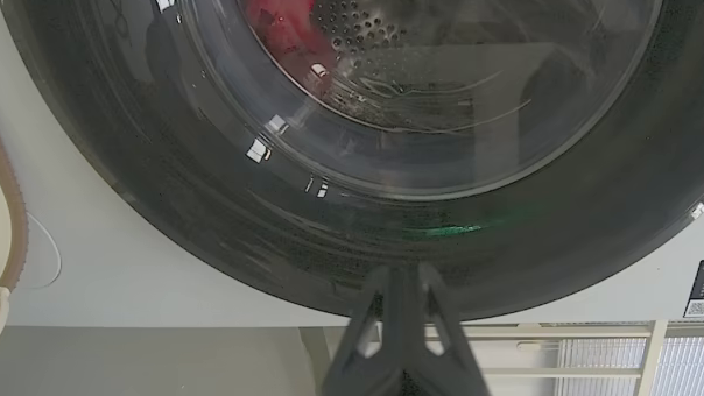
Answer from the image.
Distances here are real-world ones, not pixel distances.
Operator: Let me check the distance from the point at <51, 75> to the point at <638, 277>. Roughly is fine.
Robot: 45cm
Operator: Which is the more faraway one, the point at <261, 72> or the point at <51, 75>?
Robot: the point at <261, 72>
Operator: How distant is the point at <94, 269> from the point at <664, 204>? Roughly is fine.
Robot: 48cm
Operator: Would the point at <94, 269> be farther from the viewpoint than the point at <491, 233>? Reply YES or NO.
Robot: YES
Operator: Camera-to-point at <638, 277> range? Roughly is fine.
Robot: 45cm
Operator: What's the camera depth reading for the point at <664, 204>? Roughly is fine.
Robot: 36cm
